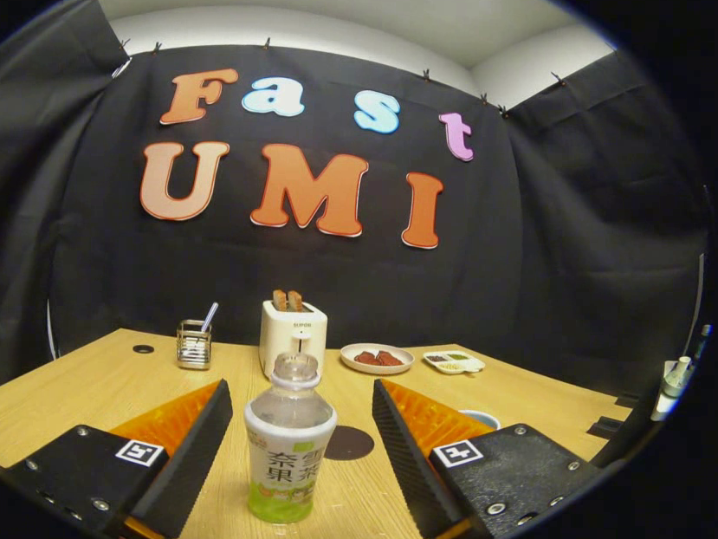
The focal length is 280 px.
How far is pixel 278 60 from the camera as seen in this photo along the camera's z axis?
2.716 ft

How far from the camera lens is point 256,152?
0.76 m

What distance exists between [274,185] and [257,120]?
291mm

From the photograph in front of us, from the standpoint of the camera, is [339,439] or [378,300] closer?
[339,439]

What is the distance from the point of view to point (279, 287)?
777 mm

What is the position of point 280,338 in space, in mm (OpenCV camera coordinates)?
(-141, 146, 493)

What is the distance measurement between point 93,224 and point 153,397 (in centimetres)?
68.9

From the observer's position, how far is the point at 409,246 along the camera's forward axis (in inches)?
36.92

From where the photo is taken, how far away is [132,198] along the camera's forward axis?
0.64 meters

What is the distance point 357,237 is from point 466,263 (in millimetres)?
467

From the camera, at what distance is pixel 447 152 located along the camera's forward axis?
1.05 metres

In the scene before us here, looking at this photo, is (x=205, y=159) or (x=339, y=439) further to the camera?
(x=205, y=159)

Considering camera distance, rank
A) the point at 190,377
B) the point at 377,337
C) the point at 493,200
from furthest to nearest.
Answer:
the point at 493,200, the point at 377,337, the point at 190,377

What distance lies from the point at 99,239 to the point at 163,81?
765mm

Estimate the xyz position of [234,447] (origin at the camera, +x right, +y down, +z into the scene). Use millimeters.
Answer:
(-134, 246, 249)

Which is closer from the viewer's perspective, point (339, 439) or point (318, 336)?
point (339, 439)

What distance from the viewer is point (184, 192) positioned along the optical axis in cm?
69.0

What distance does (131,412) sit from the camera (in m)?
0.25

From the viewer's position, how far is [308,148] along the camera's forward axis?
816 mm

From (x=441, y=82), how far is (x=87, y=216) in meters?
1.74

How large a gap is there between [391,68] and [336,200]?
3.043 ft

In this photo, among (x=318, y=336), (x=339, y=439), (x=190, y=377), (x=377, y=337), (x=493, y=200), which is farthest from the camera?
(x=493, y=200)

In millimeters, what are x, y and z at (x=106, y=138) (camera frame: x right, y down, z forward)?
(-837, -538, 574)
